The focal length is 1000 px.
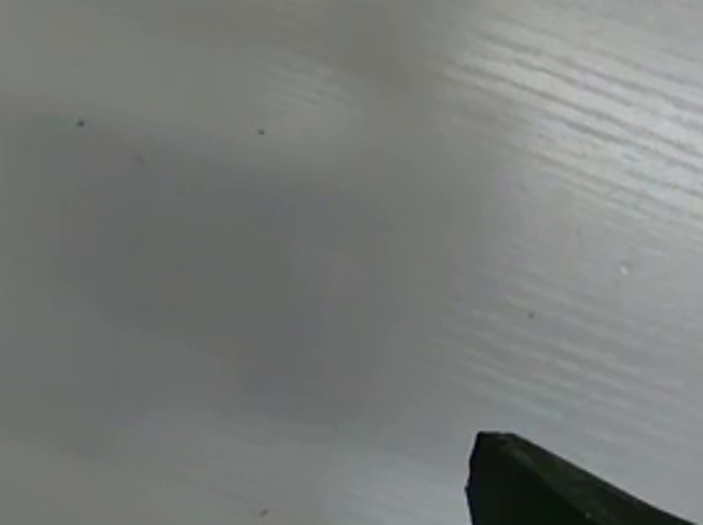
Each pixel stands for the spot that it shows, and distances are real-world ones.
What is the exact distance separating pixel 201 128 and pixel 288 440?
86 millimetres

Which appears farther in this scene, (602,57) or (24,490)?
(24,490)

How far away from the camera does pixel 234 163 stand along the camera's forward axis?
255 mm

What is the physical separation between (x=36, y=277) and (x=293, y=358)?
73mm

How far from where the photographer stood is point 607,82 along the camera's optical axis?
0.815 feet

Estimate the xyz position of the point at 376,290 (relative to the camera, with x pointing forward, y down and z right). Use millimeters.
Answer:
(260, 7, 6)

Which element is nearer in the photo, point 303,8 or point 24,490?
point 303,8

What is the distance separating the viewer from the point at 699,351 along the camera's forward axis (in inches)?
10.26

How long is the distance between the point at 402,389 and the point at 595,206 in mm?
66

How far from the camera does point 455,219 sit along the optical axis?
25.6 centimetres

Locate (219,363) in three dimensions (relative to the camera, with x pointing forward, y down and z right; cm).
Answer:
(26.5, 2.7, -3.5)

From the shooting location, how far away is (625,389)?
0.263 metres

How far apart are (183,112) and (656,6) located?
0.372 feet

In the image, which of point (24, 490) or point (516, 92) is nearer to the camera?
point (516, 92)

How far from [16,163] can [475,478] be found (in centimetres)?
16.0

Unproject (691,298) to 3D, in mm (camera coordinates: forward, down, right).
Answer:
(258, 9, 81)

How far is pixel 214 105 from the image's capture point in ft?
0.826

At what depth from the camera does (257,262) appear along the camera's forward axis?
260 mm

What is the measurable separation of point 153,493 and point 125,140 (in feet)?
0.323

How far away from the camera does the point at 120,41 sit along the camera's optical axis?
24.9cm

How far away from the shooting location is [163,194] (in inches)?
10.11
